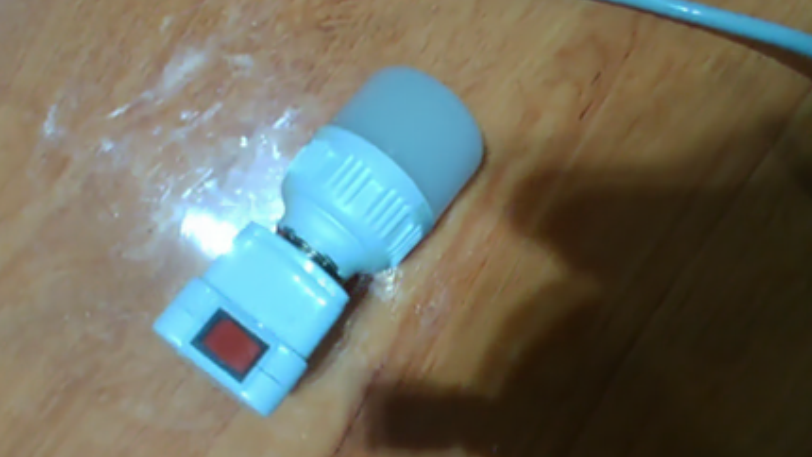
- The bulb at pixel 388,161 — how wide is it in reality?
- About 0.038m, judging by the image.
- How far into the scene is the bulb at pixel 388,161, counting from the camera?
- 0.258m, roughly.
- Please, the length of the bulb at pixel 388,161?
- close to 0.115m
